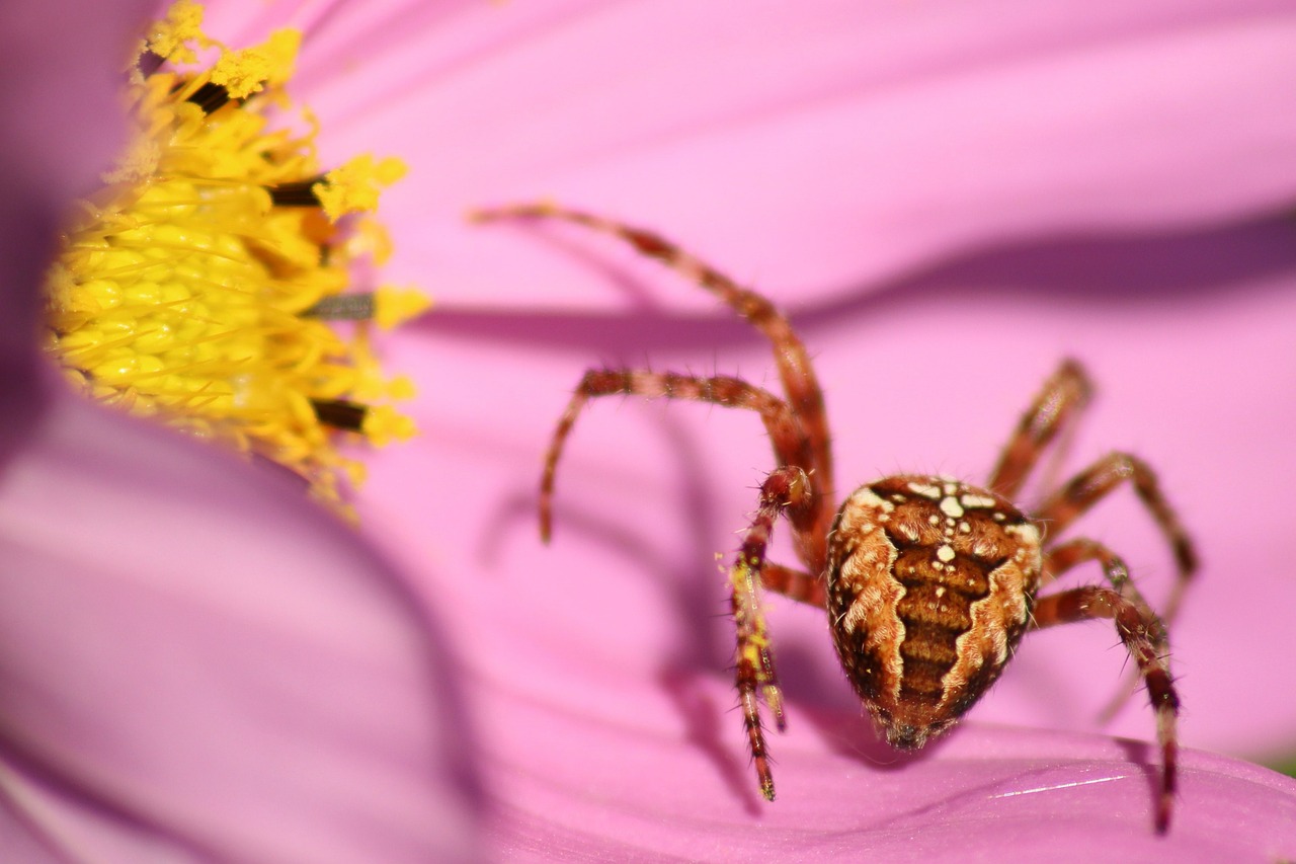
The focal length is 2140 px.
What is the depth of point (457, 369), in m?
0.07
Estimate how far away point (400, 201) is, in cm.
6.8
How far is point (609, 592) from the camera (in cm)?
7.0
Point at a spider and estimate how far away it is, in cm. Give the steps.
Pixel: (899, 541)
Opposite edges: (475, 214), (1175, 702)
Size in pixels = √((1175 − 475)² + (702 − 214)²) = 853 px
Physical size ≈ 2.5 cm
Depth = focal length × physical size / size in pixels = 2140 × 2.5 / 853 = 6.3 cm
